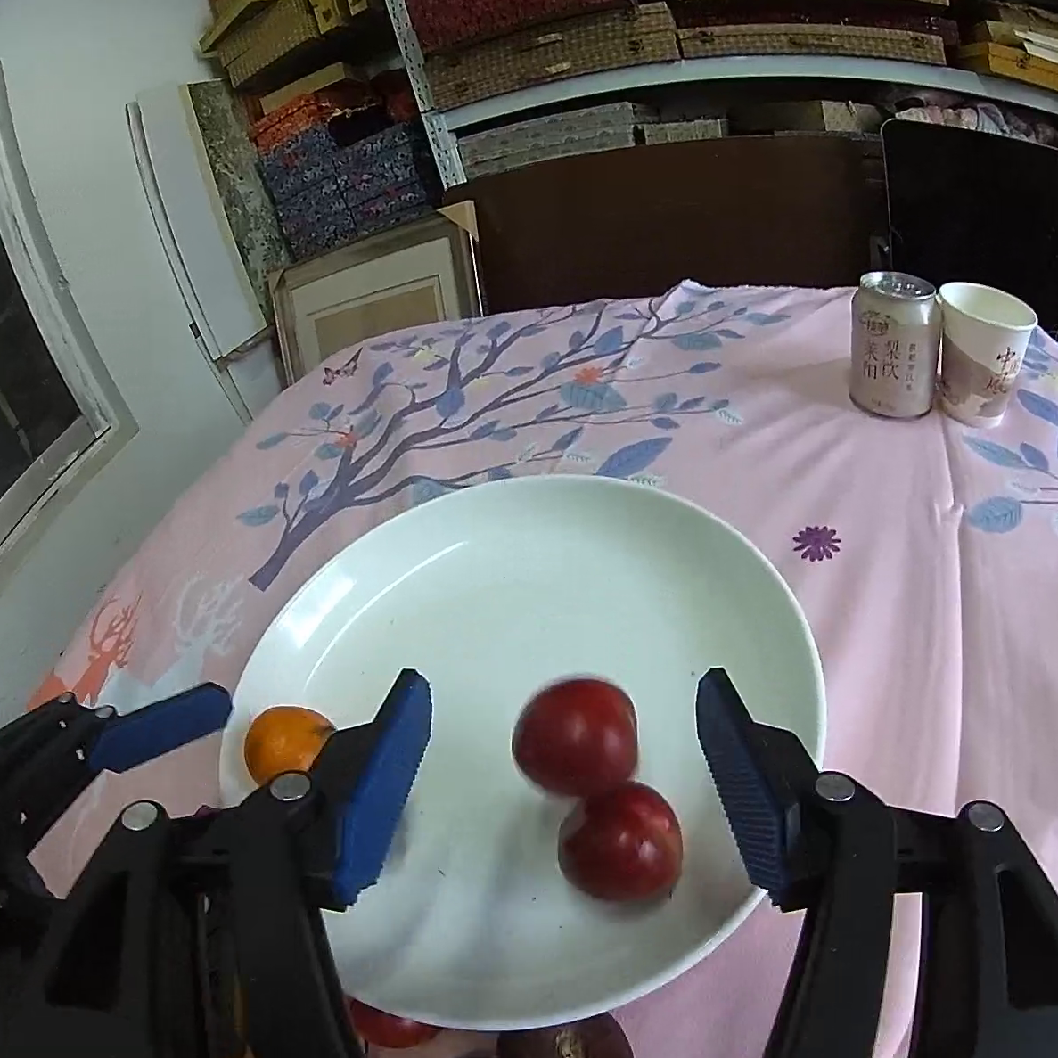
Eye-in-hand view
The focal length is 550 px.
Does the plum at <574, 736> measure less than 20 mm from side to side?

No

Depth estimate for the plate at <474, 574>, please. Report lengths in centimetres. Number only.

28.6

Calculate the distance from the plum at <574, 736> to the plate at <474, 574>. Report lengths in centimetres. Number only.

14.5

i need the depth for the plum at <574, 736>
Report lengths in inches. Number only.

6.2

